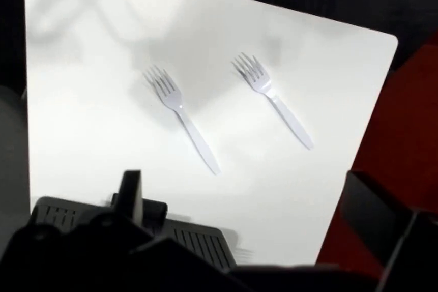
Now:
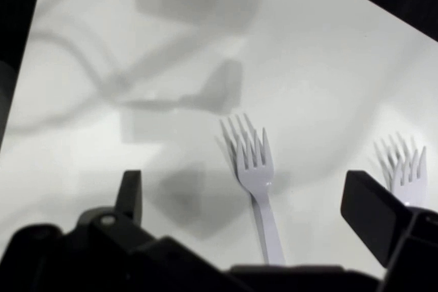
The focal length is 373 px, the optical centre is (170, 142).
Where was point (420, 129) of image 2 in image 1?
[254, 47]
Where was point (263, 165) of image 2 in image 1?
[174, 90]
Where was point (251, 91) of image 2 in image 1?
[153, 52]
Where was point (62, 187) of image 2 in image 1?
[67, 135]
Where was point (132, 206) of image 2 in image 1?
on the gripper
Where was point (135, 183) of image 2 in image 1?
on the gripper
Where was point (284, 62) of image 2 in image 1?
[165, 31]
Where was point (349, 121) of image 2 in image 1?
[213, 53]
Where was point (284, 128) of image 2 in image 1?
[179, 67]
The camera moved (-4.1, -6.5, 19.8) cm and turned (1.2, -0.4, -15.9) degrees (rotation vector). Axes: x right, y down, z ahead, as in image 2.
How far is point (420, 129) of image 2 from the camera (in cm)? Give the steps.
Match in image 1: (254, 47)
Lens distortion: small
With the camera's turn undone = (254, 47) rotated by (-1.2, 0.4, 15.9) degrees = (278, 82)
Shift in x = 278 − 420 = -142 px
Pixels from centre = 278 − 170 = 108 px
Depth = (focal length × move right − pixels from centre × move ahead) / shift = (373 × (-4.1) − 108 × 19.8) / (-142) = (-1529.3 − 2138.4) / (-142) = -3667.7 / (-142) = 25.8 cm
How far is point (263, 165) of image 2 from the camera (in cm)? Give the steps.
Match in image 1: (174, 90)
Lens distortion: small
With the camera's turn undone = (174, 90) rotated by (-1.2, 0.4, 15.9) degrees = (190, 101)
Shift in x = 190 − 263 = -73 px
Pixels from centre = 190 − 170 = 20 px
Depth = (focal length × move right − pixels from centre × move ahead) / shift = (373 × (-4.1) − 20 × 19.8) / (-73) = (-1529.3 − 396) / (-73) = -1925.3 / (-73) = 26.4 cm
